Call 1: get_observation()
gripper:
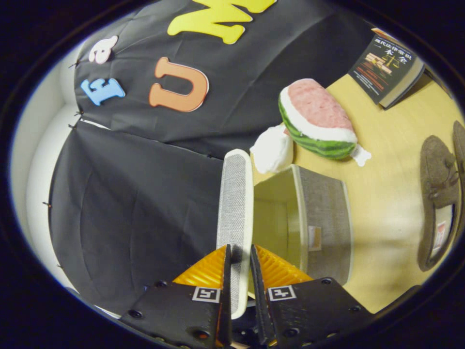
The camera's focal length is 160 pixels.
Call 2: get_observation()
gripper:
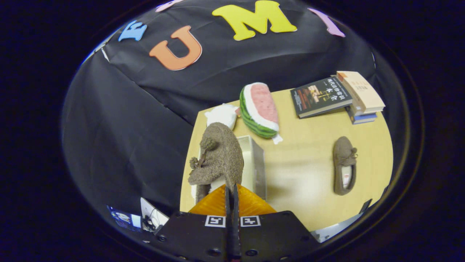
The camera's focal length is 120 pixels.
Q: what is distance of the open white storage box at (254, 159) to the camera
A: 31.8 cm.
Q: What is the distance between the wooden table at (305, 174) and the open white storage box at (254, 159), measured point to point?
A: 21.3 cm.
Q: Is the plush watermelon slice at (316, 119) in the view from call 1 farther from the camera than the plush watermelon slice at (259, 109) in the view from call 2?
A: No.
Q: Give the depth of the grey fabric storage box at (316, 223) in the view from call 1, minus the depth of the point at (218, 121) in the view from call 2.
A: -35.0 cm.
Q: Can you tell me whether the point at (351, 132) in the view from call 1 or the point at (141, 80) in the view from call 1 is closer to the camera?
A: The point at (351, 132) in the view from call 1.
